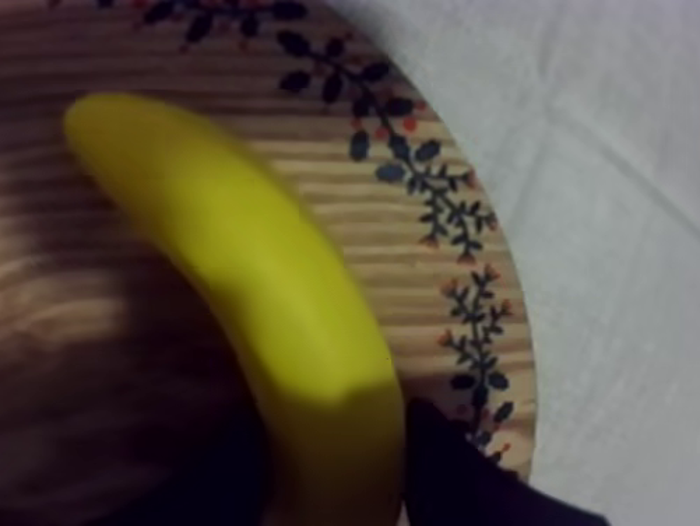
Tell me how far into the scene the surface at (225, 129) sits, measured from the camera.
Roughly 13.2 cm

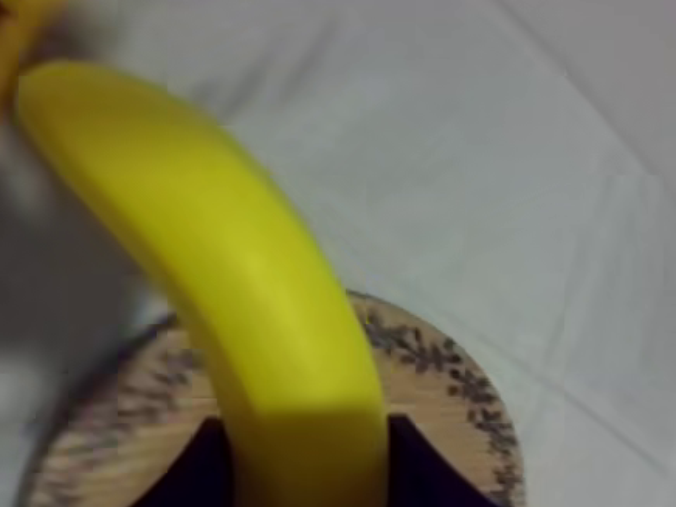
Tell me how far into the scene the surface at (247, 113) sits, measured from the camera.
Roughly 33.4 cm

